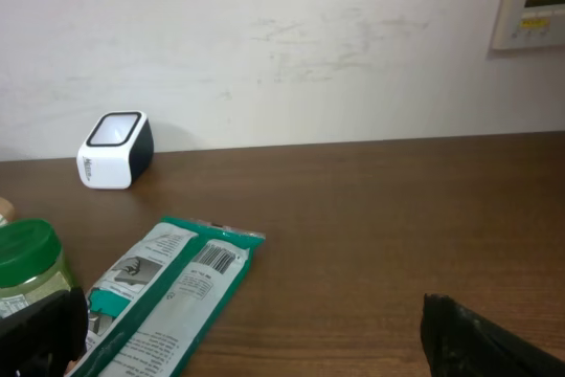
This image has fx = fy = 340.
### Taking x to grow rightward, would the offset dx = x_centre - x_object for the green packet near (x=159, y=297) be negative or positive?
positive

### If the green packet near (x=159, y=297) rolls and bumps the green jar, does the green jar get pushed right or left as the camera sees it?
left

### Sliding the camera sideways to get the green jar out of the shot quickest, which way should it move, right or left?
right

